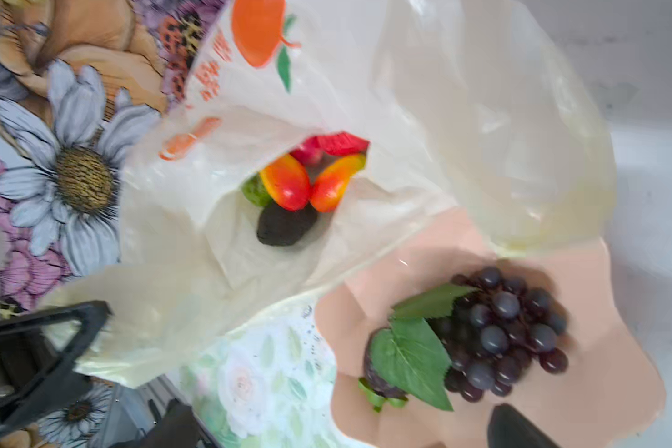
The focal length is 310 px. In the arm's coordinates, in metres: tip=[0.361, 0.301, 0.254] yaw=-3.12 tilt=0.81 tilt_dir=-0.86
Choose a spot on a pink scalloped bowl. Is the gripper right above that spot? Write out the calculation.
Pink scalloped bowl: pixel (589, 406)
Where the gripper would land: (463, 341)
Gap right in the image ≈ 0.077 m
Gap up in the image ≈ -0.037 m
Image right, in the arm's axes = (cos(yaw), sin(yaw)) = (cos(-3.12), sin(-3.12)) = (-1.000, -0.022)
Image up, in the arm's axes = (-sin(yaw), cos(yaw)) = (0.022, -1.000)
Move = gap right × image right + gap up × image up = 0.077 × (-1.000, -0.022) + (-0.037) × (0.022, -1.000) = (-0.078, 0.035) m
Target = tip + move = (0.361, 0.301) + (-0.078, 0.035) = (0.283, 0.336) m
Length of the move = √((-0.078)² + 0.035²) = 0.085 m
Lined up (within 0.02 m)? 0.085 ≥ 0.02, so no
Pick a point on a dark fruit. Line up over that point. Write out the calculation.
Dark fruit: pixel (283, 226)
Where the gripper would land: (463, 341)
Gap right in the image ≈ -0.208 m
Gap up in the image ≈ 0.112 m
Image right, in the arm's axes = (cos(yaw), sin(yaw)) = (cos(-3.12), sin(-3.12)) = (-1.000, -0.022)
Image up, in the arm's axes = (-sin(yaw), cos(yaw)) = (0.022, -1.000)
Move = gap right × image right + gap up × image up = -0.208 × (-1.000, -0.022) + 0.112 × (0.022, -1.000) = (0.210, -0.107) m
Target = tip + move = (0.361, 0.301) + (0.210, -0.107) = (0.571, 0.194) m
Length of the move = √(0.210² + (-0.107)²) = 0.236 m
Already lined up (within 0.02 m)? 0.236 ≥ 0.02, so no
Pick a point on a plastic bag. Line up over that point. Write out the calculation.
Plastic bag: pixel (422, 25)
Where the gripper would land: (463, 341)
Gap right in the image ≈ 0.015 m, after correcting for the viewing angle (in raw pixels, the point is left of the landing spot)
Gap up in the image ≈ 0.159 m
Image right, in the arm's axes = (cos(yaw), sin(yaw)) = (cos(-3.12), sin(-3.12)) = (-1.000, -0.022)
Image up, in the arm's axes = (-sin(yaw), cos(yaw)) = (0.022, -1.000)
Move = gap right × image right + gap up × image up = 0.015 × (-1.000, -0.022) + 0.159 × (0.022, -1.000) = (-0.012, -0.159) m
Target = tip + move = (0.361, 0.301) + (-0.012, -0.159) = (0.349, 0.142) m
Length of the move = √((-0.012)² + (-0.159)²) = 0.159 m
Already lined up (within 0.02 m)? 0.159 ≥ 0.02, so no
